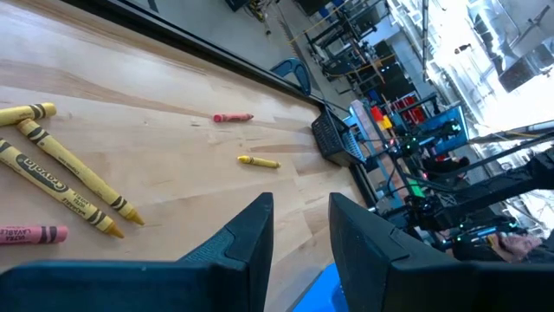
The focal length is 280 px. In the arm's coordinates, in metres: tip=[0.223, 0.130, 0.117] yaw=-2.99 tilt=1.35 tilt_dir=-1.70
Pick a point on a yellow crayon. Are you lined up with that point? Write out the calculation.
Yellow crayon: at (41, 138)
Where the gripper would land, going straight down: (113, 300)
Gap right in the picture ≈ -0.085 m
Gap up in the picture ≈ 0.064 m
Picture right, in the arm's axes = (cos(yaw), sin(yaw)) = (cos(-2.99), sin(-2.99)) = (-0.989, -0.151)
Picture up, in the arm's axes = (-sin(yaw), cos(yaw)) = (0.151, -0.989)
Move = gap right · picture right + gap up · picture up = -0.085 · (-0.989, -0.151) + 0.064 · (0.151, -0.989) = (0.094, -0.050) m
Goal = tip + move = (0.223, 0.130) + (0.094, -0.050) = (0.317, 0.080) m
Length of the move = √(0.094² + (-0.050)²) = 0.106 m
Lined up (within 0.02 m)? 0.106 ≥ 0.02, so no
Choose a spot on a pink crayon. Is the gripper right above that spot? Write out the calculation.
Pink crayon: at (14, 234)
Where the gripper would land, going straight down: (113, 300)
Gap right in the picture ≈ -0.063 m
Gap up in the picture ≈ 0.009 m
Picture right, in the arm's axes = (cos(yaw), sin(yaw)) = (cos(-2.99), sin(-2.99)) = (-0.989, -0.151)
Picture up, in the arm's axes = (-sin(yaw), cos(yaw)) = (0.151, -0.989)
Move = gap right · picture right + gap up · picture up = -0.063 · (-0.989, -0.151) + 0.009 · (0.151, -0.989) = (0.064, 0.001) m
Goal = tip + move = (0.223, 0.130) + (0.064, 0.001) = (0.287, 0.131) m
Length of the move = √(0.064² + 0.001²) = 0.064 m
Lined up (within 0.02 m)? 0.064 ≥ 0.02, so no
